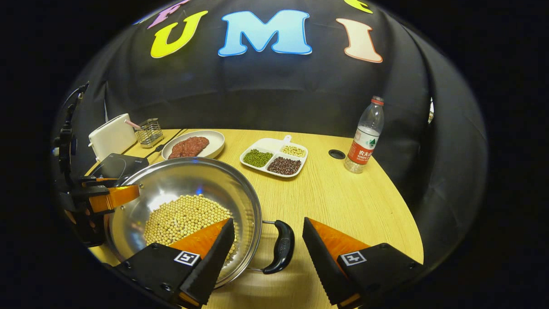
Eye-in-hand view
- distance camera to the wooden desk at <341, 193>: 290 mm
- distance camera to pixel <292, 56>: 431 mm
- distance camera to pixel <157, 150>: 374 mm
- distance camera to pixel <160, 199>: 222 mm
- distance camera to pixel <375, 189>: 295 mm
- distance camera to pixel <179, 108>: 568 mm
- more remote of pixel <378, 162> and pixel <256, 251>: pixel <378, 162>
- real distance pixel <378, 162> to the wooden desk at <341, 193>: 470 mm
